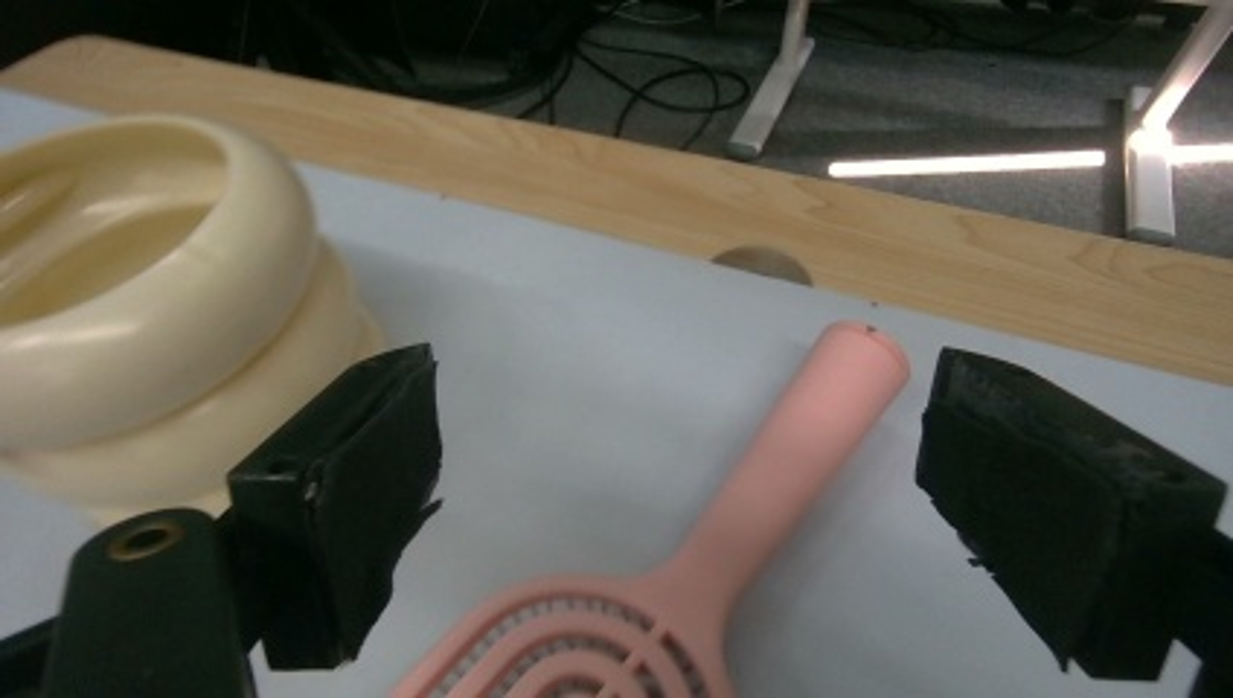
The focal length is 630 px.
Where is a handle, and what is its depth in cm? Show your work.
Location: (841, 391)
Endpoints: (751, 446), (818, 492)
Size in pixels = √((818 - 751)² + (492 - 446)²) = 81 px
Physical size ≈ 2.2 cm
Depth = focal length × physical size / size in pixels = 630 × 2.2 / 81 = 17.1 cm
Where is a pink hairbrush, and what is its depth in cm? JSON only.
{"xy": [577, 635], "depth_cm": 15.2}
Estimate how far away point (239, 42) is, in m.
1.234
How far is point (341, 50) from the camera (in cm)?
134.9
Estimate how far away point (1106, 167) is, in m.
1.264
